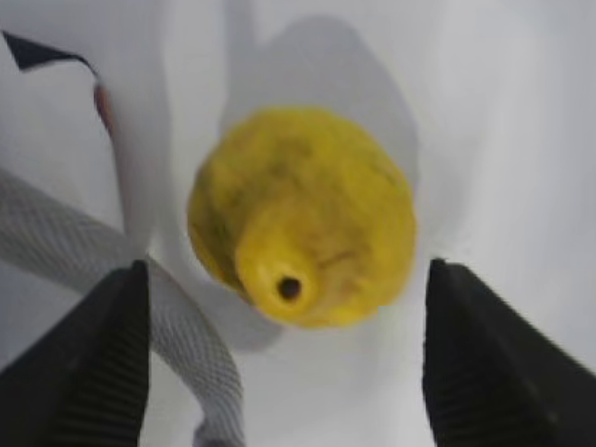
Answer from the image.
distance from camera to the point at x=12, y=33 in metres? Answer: 0.29 meters
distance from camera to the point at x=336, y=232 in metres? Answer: 0.19 meters
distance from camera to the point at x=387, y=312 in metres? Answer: 0.26 meters
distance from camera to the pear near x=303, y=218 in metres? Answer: 0.19 meters
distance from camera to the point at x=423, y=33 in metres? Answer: 0.25 meters
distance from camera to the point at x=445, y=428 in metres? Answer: 0.11 meters
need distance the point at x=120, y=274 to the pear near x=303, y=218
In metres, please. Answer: 0.08 meters
